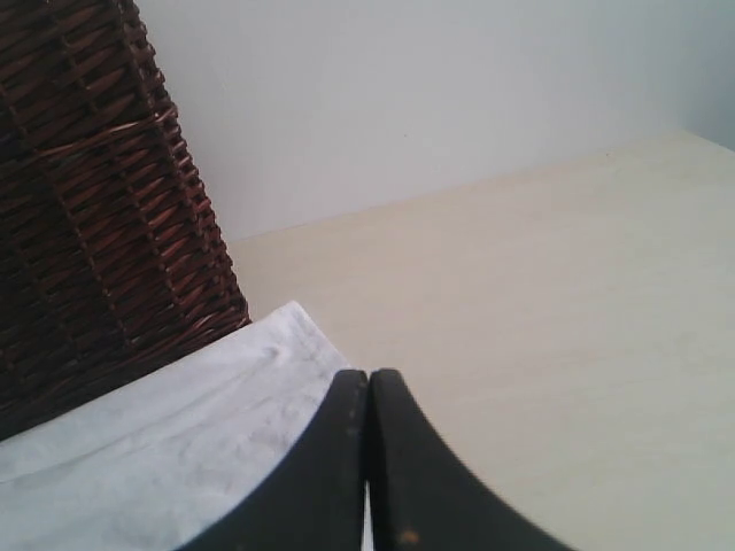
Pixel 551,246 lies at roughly 53 cm from the camera.
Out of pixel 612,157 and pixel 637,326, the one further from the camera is pixel 612,157.
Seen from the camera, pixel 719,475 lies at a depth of 30 cm.
